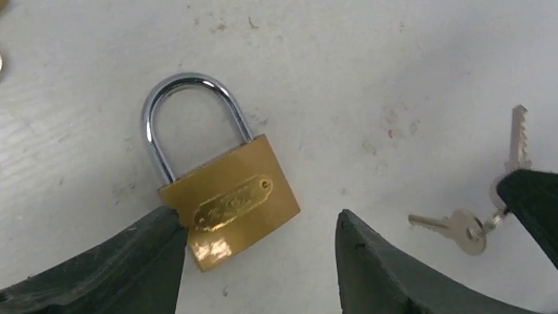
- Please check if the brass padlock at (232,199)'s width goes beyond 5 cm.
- yes
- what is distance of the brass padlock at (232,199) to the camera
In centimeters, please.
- approximately 24.6 cm
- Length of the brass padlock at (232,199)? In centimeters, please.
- approximately 10.1 cm
